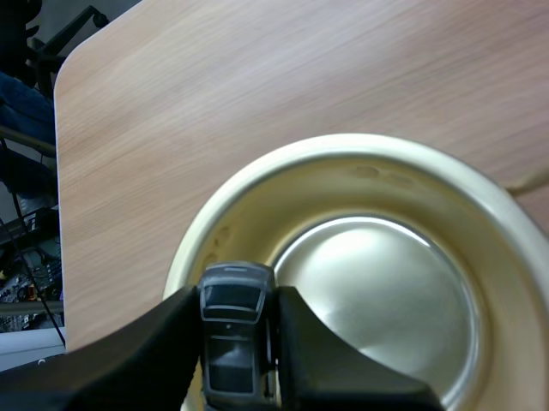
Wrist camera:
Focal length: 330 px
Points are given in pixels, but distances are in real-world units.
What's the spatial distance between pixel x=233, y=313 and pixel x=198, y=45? 26.7 cm
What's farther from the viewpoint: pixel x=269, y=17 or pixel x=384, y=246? pixel x=269, y=17
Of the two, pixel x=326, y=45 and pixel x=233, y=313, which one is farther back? pixel x=326, y=45
